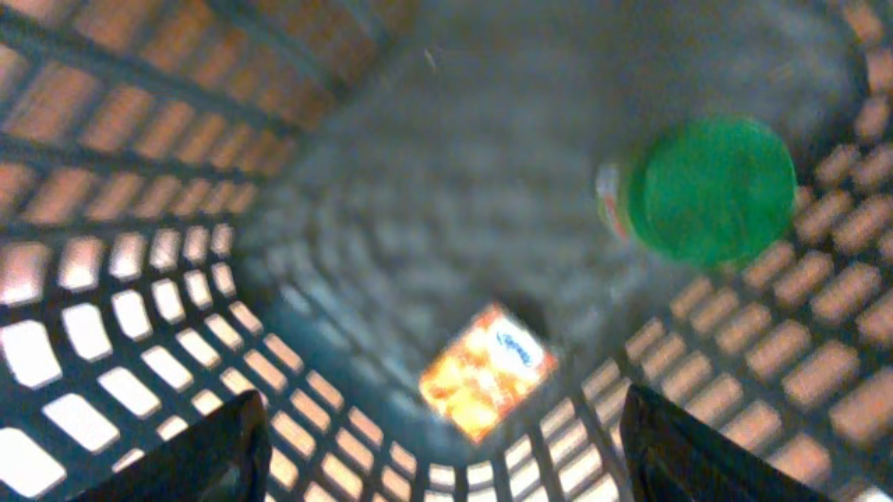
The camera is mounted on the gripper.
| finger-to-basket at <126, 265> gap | 0.19 meters |
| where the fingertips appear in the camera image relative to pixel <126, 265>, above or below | below |
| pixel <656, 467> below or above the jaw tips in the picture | below |
